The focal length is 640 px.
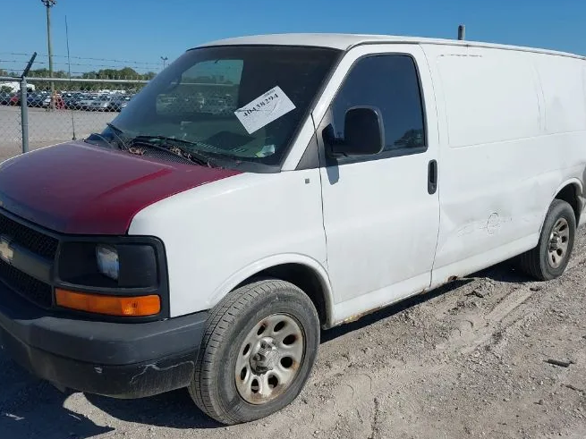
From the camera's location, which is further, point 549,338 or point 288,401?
point 549,338

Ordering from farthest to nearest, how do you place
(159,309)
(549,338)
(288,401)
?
1. (549,338)
2. (288,401)
3. (159,309)

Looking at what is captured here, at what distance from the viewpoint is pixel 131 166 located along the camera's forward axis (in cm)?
349

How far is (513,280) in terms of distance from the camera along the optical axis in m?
6.03

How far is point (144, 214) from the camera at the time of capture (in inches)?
116

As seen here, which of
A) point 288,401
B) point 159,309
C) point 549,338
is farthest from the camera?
point 549,338

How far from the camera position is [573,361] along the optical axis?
433 cm

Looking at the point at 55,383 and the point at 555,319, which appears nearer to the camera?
the point at 55,383

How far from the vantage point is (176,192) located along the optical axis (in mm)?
3095

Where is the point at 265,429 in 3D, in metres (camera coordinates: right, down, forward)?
(-0.15, 1.15, 3.47)

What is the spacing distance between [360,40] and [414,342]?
2.15m

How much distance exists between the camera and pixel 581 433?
3460mm

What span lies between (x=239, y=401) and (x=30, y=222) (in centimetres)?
143

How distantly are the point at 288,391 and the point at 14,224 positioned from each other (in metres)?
1.77

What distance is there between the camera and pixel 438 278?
14.9ft

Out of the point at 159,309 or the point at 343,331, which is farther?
the point at 343,331

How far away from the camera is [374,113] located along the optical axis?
354cm

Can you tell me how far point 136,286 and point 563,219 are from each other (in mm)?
4432

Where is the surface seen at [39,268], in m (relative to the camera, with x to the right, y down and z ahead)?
(-1.25, 0.24, 3.14)

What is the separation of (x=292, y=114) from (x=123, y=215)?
1176 mm

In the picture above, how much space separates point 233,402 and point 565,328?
2884 millimetres

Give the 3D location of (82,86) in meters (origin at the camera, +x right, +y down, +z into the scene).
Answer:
(-3.45, -2.19, 10.48)

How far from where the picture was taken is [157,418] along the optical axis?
3.57 meters
